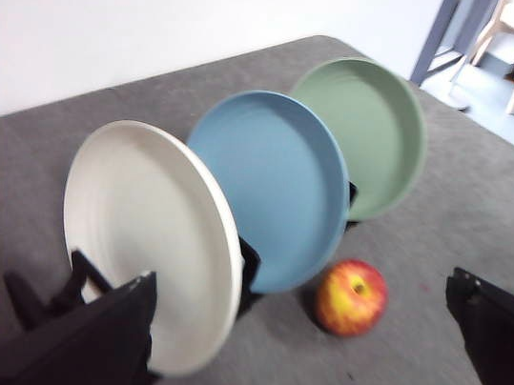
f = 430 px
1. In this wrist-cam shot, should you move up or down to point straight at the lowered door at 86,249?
Not in the image
2. Where in the image do you see the apple, and how far from the camera (in inches)?
352,297, 16.9 inches
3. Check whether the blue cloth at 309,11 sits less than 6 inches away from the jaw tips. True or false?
Not in the image
